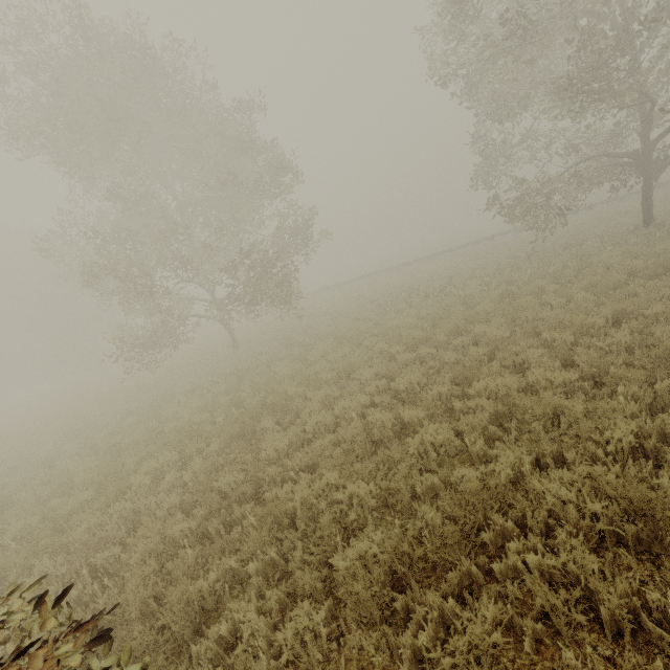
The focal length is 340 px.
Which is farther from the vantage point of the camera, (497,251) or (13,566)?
(497,251)

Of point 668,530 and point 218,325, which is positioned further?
point 218,325

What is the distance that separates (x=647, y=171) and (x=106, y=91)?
23.9 m

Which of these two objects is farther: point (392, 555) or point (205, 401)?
point (205, 401)

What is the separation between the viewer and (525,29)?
11.4m

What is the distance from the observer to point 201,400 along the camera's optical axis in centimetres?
1270

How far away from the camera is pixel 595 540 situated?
3.60m

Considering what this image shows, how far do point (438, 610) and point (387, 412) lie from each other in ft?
13.1

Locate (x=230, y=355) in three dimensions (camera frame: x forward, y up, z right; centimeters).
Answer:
(1977, -120, -615)

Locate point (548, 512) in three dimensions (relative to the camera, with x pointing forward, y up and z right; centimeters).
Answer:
(397, -210, 253)

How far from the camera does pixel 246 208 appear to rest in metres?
17.1

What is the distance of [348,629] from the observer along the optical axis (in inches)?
143

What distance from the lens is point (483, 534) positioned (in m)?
3.63

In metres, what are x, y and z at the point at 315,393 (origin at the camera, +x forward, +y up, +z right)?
(9.02, -1.57, -0.52)

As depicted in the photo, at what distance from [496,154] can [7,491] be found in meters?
24.8

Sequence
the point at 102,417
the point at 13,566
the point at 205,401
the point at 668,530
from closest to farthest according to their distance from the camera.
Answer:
the point at 668,530, the point at 13,566, the point at 205,401, the point at 102,417

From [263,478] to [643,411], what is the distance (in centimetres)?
628

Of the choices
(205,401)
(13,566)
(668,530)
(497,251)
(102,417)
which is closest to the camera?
(668,530)

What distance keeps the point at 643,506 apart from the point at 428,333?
744cm

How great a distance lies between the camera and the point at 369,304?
65.0 feet

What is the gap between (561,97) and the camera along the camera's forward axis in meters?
12.6

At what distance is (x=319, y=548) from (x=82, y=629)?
254 cm
